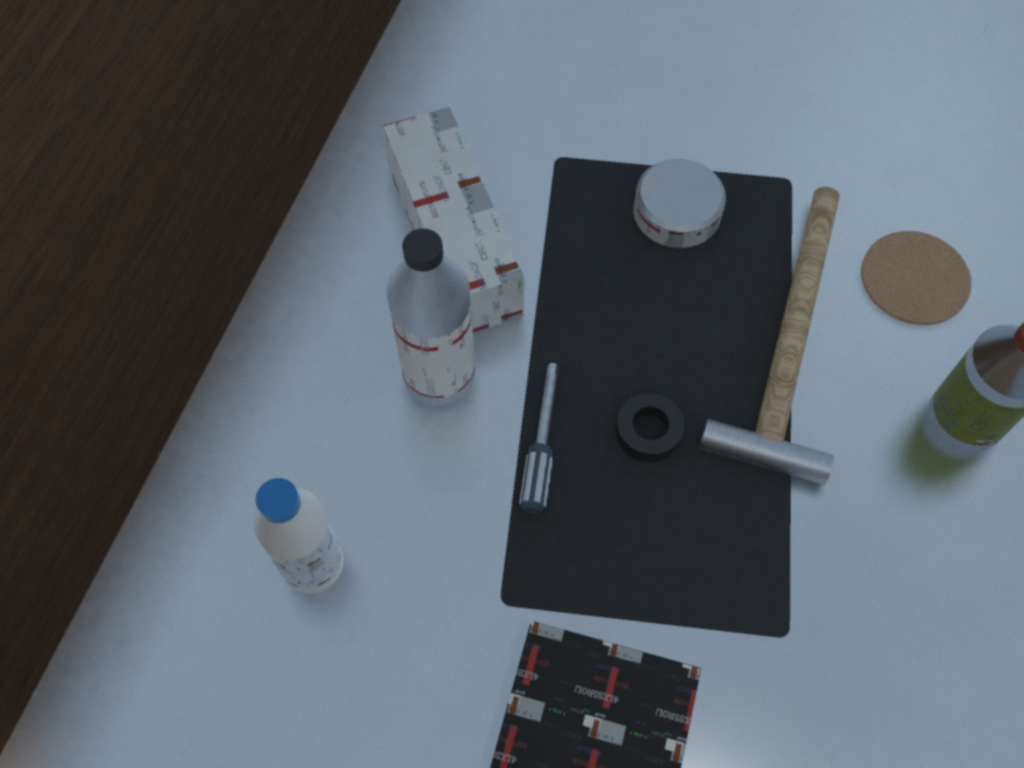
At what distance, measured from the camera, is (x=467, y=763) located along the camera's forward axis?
2.781 ft

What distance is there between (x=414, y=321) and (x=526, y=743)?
333mm

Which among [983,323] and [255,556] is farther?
[983,323]

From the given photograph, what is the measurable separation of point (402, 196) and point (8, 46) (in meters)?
0.36

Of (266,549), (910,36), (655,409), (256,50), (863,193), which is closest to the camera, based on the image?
(266,549)

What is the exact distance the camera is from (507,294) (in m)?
0.98

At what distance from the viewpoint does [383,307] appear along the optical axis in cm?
102.8

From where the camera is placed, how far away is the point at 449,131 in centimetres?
103.1

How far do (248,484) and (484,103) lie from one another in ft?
1.52

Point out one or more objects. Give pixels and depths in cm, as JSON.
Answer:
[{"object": "bottle", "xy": [432, 320], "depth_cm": 85.1}, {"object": "coaster", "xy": [916, 277], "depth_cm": 103.8}]

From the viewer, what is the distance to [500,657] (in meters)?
0.88

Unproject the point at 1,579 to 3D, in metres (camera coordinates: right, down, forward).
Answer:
(-0.498, 0.191, 1.073)

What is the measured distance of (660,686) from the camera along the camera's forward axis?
851 mm

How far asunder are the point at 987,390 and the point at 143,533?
0.70 metres

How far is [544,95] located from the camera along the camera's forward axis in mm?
1141

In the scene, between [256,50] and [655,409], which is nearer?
[655,409]

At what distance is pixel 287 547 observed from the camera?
31.75 inches

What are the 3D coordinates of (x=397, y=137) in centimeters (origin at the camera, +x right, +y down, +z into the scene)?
(-10.7, -23.0, 102.8)
